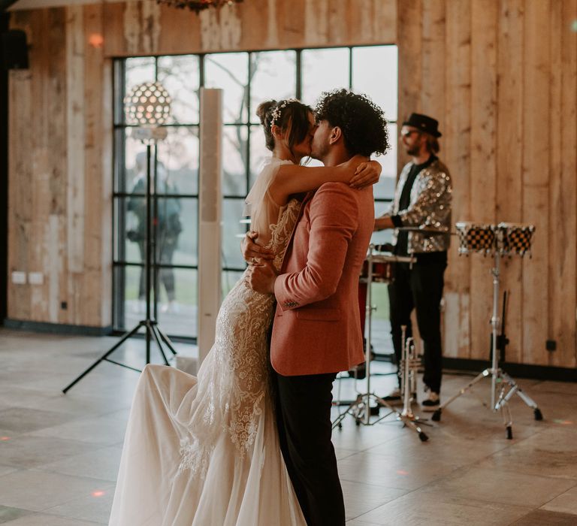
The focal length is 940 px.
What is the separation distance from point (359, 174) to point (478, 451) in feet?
8.75

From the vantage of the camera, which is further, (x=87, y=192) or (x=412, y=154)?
(x=87, y=192)

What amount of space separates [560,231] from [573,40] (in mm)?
1407

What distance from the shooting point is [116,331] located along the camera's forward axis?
9211mm

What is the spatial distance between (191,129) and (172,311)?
172 centimetres

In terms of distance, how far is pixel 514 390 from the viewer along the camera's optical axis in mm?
5562

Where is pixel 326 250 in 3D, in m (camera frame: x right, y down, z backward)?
(0.11, -0.03, -2.64)

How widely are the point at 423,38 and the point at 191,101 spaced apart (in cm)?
237

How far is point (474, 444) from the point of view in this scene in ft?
16.8

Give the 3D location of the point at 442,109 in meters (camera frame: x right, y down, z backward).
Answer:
(1.20, -1.20, -7.36)

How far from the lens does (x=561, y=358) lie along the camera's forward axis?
23.2 ft

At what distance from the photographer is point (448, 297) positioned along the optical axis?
7.41 meters

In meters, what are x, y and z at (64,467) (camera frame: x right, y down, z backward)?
(-1.10, 1.00, -4.61)

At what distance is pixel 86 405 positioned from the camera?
6.08 metres

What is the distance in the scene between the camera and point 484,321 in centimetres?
728

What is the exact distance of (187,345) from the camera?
8.63m

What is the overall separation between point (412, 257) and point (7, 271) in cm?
542

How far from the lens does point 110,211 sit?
912 centimetres

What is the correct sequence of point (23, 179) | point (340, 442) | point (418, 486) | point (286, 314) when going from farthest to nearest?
point (23, 179) → point (340, 442) → point (418, 486) → point (286, 314)

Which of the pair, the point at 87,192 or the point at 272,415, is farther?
the point at 87,192

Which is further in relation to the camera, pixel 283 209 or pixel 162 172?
pixel 162 172

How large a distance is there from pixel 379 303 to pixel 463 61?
179 inches

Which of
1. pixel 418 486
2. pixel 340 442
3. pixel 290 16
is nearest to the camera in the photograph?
pixel 418 486
